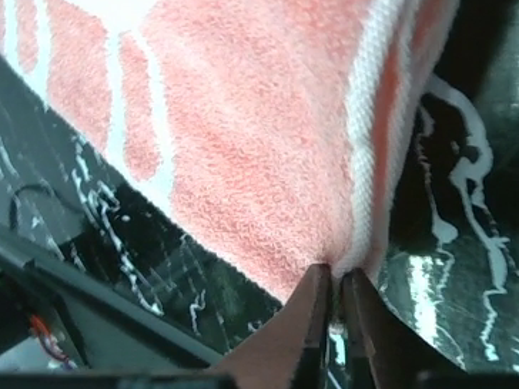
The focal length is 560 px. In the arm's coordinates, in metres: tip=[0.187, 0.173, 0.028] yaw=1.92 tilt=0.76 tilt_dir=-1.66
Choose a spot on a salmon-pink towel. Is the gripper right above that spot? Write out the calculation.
Salmon-pink towel: pixel (233, 19)
Spot straight below the gripper: (380, 243)
Offset right in the image ≈ -0.024 m
Offset up in the image ≈ 0.064 m
Image right, in the arm's axes = (cos(yaw), sin(yaw)) = (cos(1.92), sin(1.92)) = (-0.342, 0.940)
Image up, in the arm's axes = (-sin(yaw), cos(yaw)) = (-0.940, -0.342)
Move = offset right × image right + offset up × image up = -0.024 × (-0.342, 0.940) + 0.064 × (-0.940, -0.342) = (-0.052, -0.044) m
Target = tip + move = (0.187, 0.173) + (-0.052, -0.044) = (0.135, 0.129) m
Length of the move = √((-0.052)² + (-0.044)²) = 0.068 m
Lined up (within 0.02 m)? 0.068 ≥ 0.02, so no
